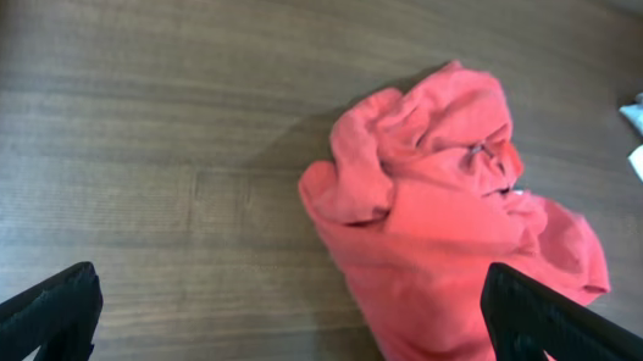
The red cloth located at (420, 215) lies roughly 171 millimeters from the fingertips.
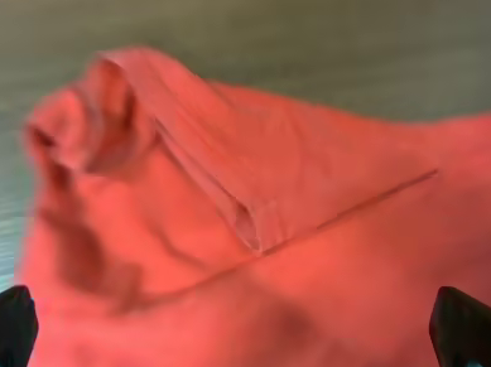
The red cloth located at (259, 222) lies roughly 120 millimeters from the fingertips.
